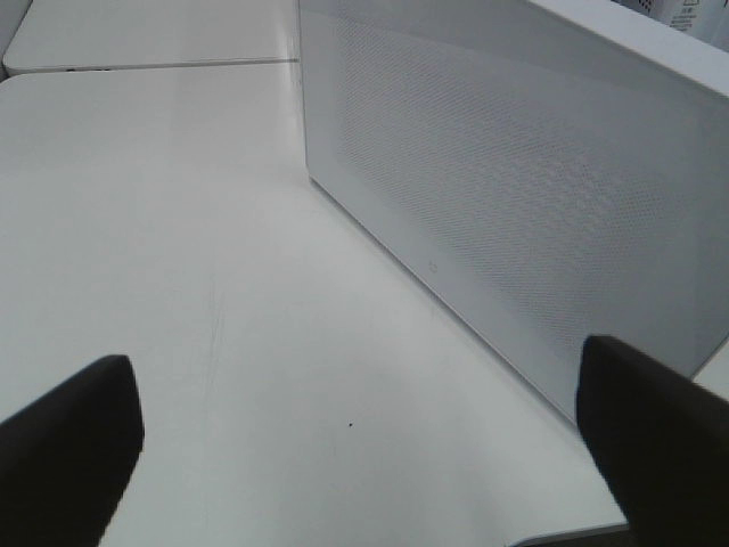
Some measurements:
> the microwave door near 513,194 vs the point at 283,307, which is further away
point at 283,307
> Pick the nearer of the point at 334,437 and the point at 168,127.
point at 334,437
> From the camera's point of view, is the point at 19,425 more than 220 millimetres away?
nope
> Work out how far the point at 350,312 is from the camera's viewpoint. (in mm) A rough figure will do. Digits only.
451
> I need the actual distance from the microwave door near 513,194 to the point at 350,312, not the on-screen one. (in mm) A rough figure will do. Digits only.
178
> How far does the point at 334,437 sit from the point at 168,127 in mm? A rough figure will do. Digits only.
397
